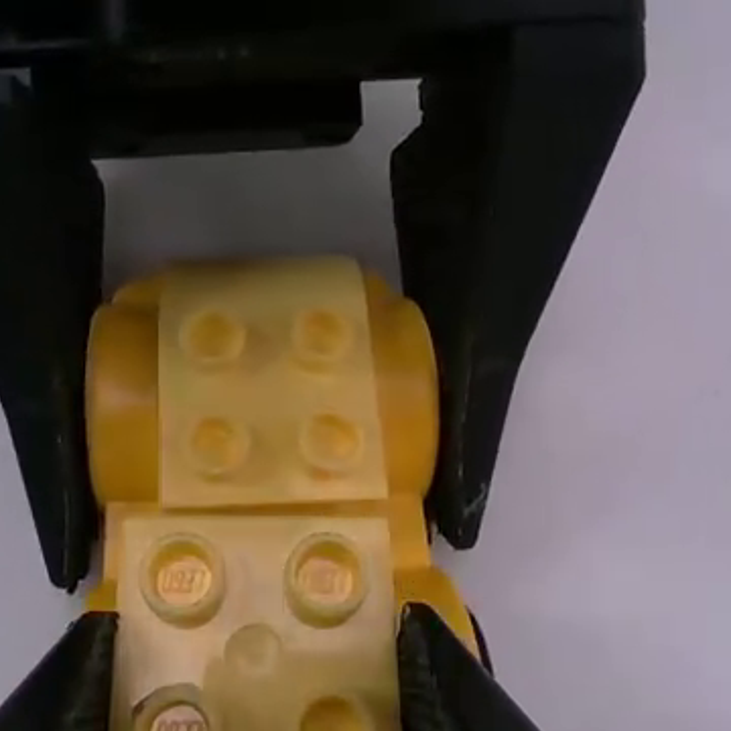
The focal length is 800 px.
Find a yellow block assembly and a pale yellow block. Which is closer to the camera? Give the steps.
Yellow block assembly: at (262, 392), depth ≈ 11.1 cm
Pale yellow block: at (254, 699), depth ≈ 8.6 cm
Compare the depths: 8.6 < 11.1
Closer: pale yellow block
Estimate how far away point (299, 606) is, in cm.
8.9
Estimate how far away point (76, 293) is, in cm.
11.8
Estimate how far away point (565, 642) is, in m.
0.14
